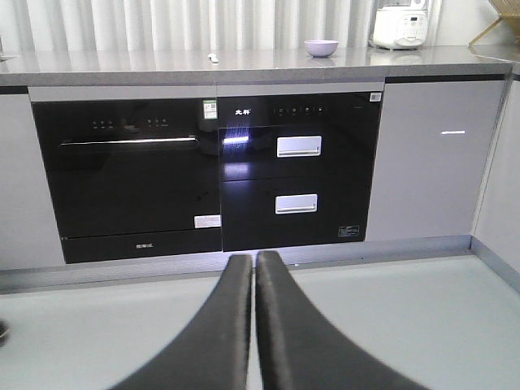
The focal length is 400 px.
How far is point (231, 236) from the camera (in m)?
1.563
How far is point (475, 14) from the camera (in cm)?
194.1
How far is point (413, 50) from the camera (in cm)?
177.1
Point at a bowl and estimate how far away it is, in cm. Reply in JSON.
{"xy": [318, 48], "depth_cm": 152.7}
